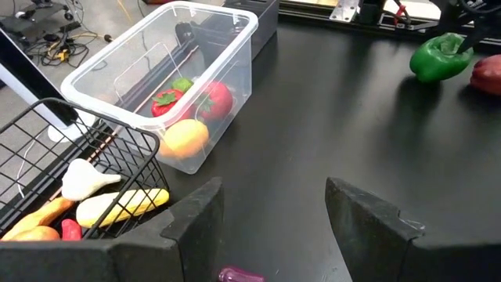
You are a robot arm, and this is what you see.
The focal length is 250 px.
The forward distance from the fingertips along the tool axis to the orange fruit is 22.4 cm.
The forward distance from the fingertips along the tool axis to the tomato is 27.2 cm.
Centering the tool tip on the tomato calls for a sideways translation of 6.5 cm to the left.
To center on the orange fruit, the arm must translate left.
